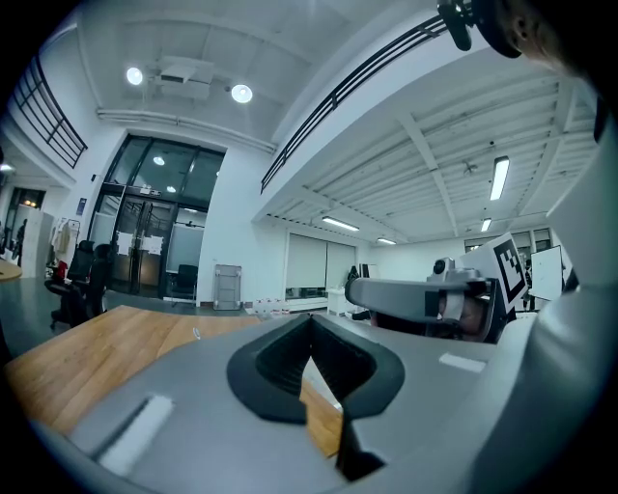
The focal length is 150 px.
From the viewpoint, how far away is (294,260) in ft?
15.495

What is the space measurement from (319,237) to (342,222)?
6.117 ft

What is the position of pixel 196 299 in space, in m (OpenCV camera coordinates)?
(-2.748, 1.344, 2.942)

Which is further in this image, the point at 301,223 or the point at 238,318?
the point at 301,223

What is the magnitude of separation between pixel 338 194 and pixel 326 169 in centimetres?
77.3

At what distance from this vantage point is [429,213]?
9.535ft

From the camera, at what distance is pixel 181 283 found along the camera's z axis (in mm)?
2877

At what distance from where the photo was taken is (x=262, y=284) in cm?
389.9

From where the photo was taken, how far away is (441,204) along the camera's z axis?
7.817ft

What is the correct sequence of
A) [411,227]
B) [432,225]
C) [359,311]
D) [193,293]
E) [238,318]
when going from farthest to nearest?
[359,311], [411,227], [432,225], [193,293], [238,318]

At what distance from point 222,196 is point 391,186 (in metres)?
4.062

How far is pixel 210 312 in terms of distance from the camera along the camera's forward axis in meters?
2.792

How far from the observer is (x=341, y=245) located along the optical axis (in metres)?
6.035

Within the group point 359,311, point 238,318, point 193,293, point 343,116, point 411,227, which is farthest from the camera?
point 359,311

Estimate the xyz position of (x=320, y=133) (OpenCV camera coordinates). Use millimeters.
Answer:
(139, -1321, 1470)

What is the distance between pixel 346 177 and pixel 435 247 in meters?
4.982

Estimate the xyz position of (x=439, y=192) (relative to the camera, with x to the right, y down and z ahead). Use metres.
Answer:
(2.433, -0.978, 2.064)

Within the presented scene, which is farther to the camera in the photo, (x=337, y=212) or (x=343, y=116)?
(x=337, y=212)

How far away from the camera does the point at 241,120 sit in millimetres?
3395

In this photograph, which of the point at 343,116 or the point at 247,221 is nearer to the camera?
the point at 343,116

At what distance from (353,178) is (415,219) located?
2479mm

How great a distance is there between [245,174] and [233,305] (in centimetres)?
375.8

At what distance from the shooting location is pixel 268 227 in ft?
13.886
